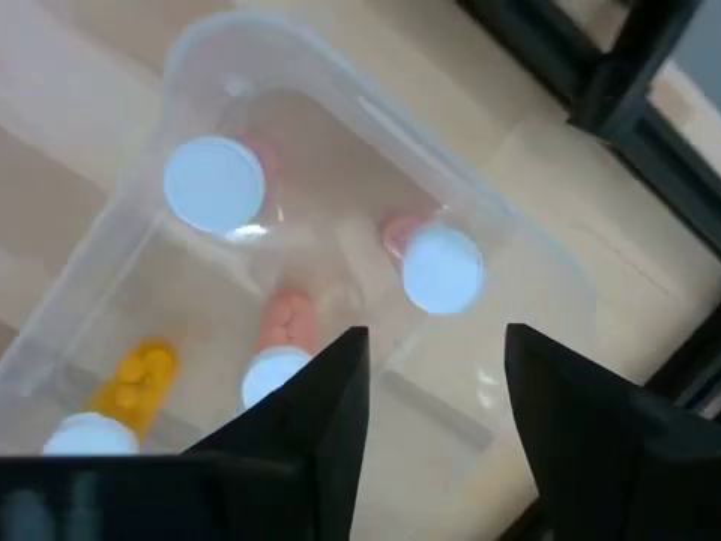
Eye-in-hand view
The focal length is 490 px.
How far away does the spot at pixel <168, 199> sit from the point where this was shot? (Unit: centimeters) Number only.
14.0
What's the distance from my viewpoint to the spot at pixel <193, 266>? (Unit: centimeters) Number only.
21.4
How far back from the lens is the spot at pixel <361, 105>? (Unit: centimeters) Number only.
19.7
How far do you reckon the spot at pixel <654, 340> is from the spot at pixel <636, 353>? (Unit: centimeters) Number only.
1.1
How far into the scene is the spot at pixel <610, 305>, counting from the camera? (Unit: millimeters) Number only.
232
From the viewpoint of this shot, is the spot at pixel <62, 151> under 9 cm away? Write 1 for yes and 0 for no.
0
